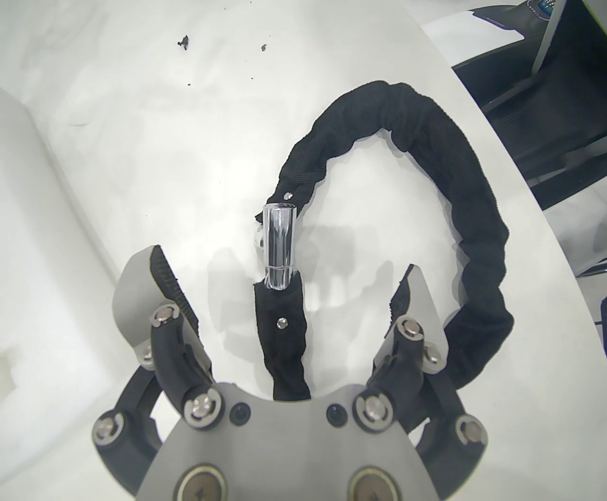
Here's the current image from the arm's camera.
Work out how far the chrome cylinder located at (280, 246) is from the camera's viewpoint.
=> 126 millimetres
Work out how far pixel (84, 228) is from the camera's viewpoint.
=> 179 millimetres
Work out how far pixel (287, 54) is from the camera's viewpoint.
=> 182 millimetres
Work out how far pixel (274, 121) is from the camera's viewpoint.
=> 176 millimetres
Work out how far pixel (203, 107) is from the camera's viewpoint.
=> 183 millimetres
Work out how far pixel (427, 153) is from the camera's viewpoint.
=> 144 millimetres
